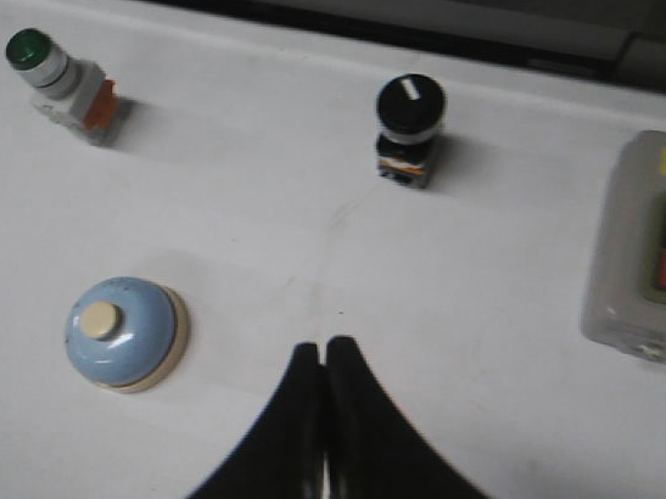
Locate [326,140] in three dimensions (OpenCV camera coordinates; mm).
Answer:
(-4, -69, 375)

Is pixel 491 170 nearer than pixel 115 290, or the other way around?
pixel 115 290

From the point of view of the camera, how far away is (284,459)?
0.245 ft

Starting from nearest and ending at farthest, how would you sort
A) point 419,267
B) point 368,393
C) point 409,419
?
point 368,393
point 409,419
point 419,267

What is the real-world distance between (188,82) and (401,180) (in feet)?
0.537

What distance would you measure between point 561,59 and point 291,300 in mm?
222

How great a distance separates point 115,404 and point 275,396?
0.908 ft

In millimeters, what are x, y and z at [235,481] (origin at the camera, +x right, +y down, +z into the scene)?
(-11, 26, 70)

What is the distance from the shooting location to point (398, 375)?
1.066 ft

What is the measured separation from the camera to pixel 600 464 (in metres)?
0.301

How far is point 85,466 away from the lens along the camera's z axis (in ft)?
1.073

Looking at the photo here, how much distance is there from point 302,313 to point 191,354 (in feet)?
0.219

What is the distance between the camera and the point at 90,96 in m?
0.356

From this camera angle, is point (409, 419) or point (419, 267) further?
point (419, 267)

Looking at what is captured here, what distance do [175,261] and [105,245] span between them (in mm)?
48

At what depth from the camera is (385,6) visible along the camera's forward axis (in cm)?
36.9

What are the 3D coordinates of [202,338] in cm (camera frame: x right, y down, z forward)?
(-7.4, 5.1, 34.3)

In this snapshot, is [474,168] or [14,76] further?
[14,76]

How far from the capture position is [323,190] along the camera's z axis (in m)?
0.364

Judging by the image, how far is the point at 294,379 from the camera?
96mm

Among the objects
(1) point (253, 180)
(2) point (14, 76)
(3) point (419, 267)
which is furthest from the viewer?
(2) point (14, 76)

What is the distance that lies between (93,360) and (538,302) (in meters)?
0.237

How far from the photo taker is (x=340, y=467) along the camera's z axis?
8.3cm
